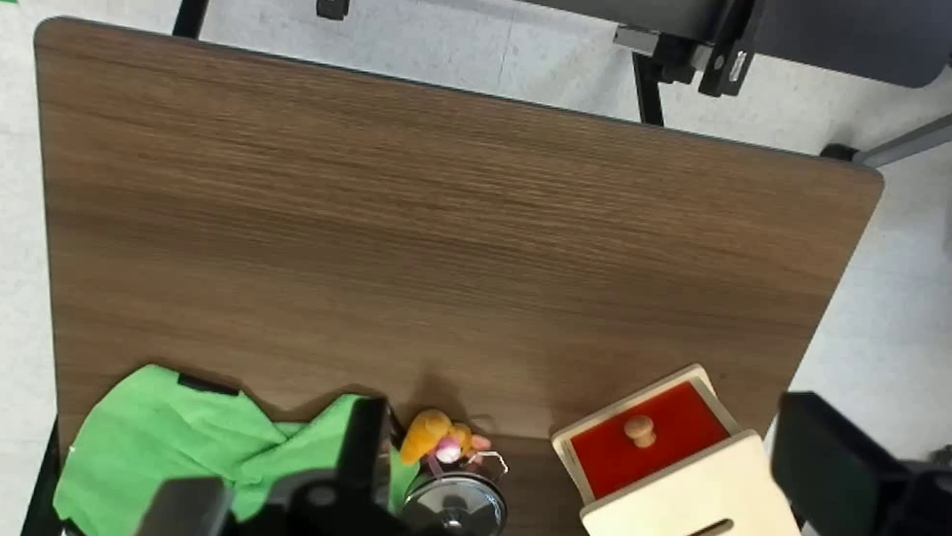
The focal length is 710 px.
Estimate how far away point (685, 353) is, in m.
0.622
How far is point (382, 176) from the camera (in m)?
0.529
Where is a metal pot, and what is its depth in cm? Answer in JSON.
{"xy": [475, 508], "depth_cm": 66.9}
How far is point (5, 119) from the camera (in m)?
1.127
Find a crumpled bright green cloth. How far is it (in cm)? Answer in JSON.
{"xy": [163, 440], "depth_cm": 63.9}
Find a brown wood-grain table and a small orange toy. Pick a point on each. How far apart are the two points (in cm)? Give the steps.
Brown wood-grain table: at (465, 235), depth ≈ 55.6 cm
Small orange toy: at (426, 436), depth ≈ 62.3 cm
Gap across the image ≈ 16.9 cm
Depth gap = 62.3 - 55.6 = 6.7 cm
Total distance = sqrt(gap across the image^2 + depth gap^2) = sqrt(16.9^2 + 6.7^2) = 18.2 cm
